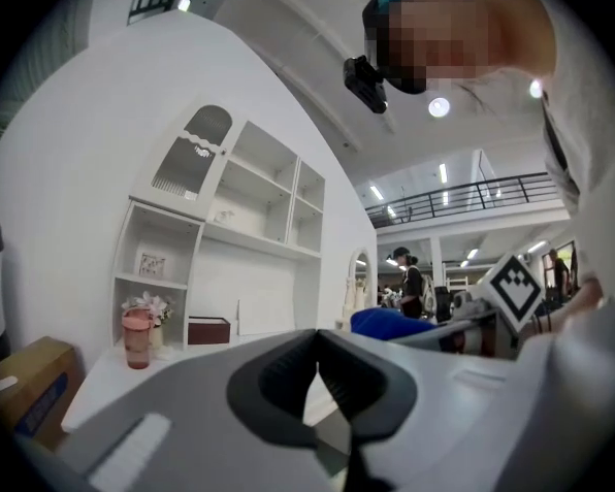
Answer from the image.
- Which has the lower depth value, the point at (203, 131) or the point at (211, 251)?
= point at (203, 131)
- Could you figure out which of the point at (439, 143) and the point at (342, 316) is farther away?
= point at (439, 143)
- Work out how far the point at (233, 318) is from the camera's viewpoint. Answer in centimetres. Leave out the unit.
= 76.5
- Checking: how far is the point at (233, 318) from the point at (439, 143) in centimetres? Leave out the unit.
= 651.8
